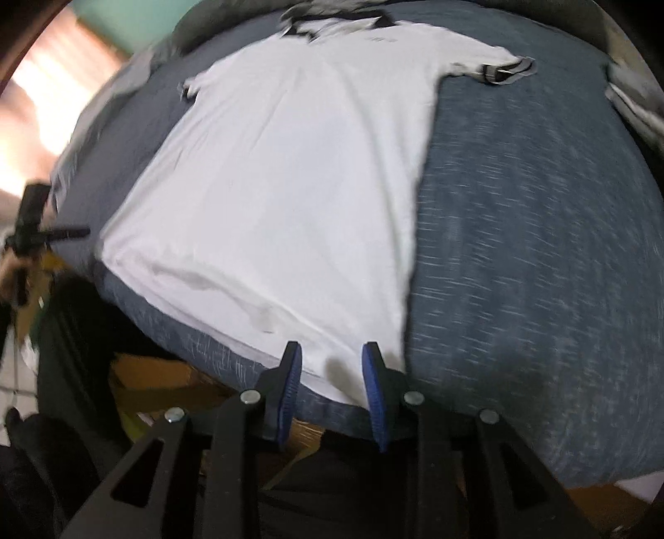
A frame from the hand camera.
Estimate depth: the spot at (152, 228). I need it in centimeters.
I'd estimate 27.2 cm.
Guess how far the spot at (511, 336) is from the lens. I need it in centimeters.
Somewhere near 13.3 cm.
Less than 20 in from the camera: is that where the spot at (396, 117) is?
yes
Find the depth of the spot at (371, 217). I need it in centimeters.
Close to 18.6 cm.
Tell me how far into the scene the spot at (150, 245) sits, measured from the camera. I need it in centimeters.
That's 26.4 cm.
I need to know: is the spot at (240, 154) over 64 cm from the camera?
no
